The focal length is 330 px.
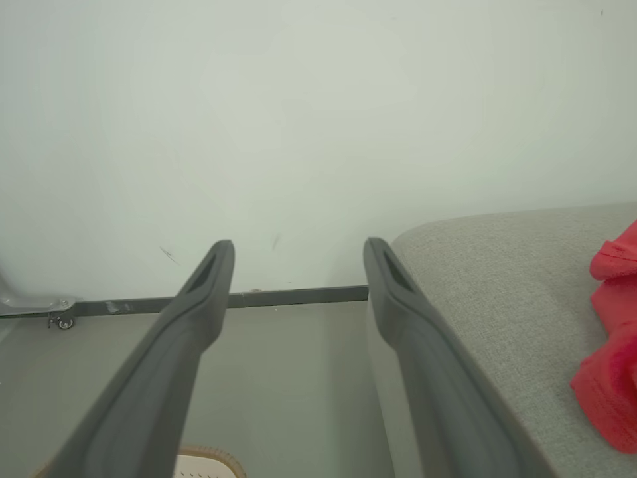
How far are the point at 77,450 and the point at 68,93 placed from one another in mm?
809

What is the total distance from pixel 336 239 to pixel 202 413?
481mm

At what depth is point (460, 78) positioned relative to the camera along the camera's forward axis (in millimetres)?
640

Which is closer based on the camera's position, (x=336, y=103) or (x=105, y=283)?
(x=336, y=103)

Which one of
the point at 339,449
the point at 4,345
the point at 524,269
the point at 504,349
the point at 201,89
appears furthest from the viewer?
the point at 4,345

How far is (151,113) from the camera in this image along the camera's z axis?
651 mm

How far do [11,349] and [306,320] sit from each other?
800 mm

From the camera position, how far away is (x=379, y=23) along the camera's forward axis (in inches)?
23.43

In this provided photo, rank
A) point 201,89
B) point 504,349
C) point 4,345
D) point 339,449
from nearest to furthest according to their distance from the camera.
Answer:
point 504,349, point 339,449, point 201,89, point 4,345

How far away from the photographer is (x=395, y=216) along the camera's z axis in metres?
0.777

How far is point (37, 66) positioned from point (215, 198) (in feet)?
1.394

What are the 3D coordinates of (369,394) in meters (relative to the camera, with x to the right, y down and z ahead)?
(0.104, 0.318, 0.662)

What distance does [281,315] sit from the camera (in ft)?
2.829

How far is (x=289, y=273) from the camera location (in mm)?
848

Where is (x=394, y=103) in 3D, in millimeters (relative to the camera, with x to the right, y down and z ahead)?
(140, -253, 658)

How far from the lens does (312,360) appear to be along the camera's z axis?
28.98 inches

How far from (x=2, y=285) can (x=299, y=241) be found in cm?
83.5

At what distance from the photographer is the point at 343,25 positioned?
595 millimetres

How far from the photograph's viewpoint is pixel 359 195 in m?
0.749

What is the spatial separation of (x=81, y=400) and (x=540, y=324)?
0.826 metres

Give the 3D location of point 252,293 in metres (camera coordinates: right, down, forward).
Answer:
(-0.179, 0.147, 0.874)

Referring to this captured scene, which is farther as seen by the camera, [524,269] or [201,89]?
[201,89]

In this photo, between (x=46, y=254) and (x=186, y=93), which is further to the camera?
(x=46, y=254)
